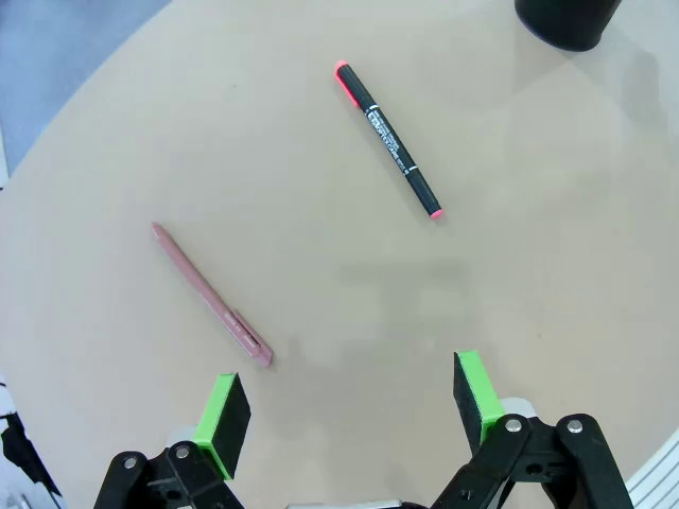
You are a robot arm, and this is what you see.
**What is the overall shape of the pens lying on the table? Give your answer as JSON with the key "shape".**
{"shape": "long and thin"}

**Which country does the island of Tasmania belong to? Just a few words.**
It belongs to Australia.

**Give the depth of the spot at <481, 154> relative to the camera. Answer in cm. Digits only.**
24.8

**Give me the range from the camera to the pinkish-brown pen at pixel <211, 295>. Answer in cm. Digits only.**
26.4

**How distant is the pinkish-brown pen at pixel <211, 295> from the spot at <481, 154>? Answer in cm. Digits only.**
21.4

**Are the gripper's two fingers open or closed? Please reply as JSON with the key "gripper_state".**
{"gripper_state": "open"}

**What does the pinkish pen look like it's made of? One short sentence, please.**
It seems to be made of plastic.

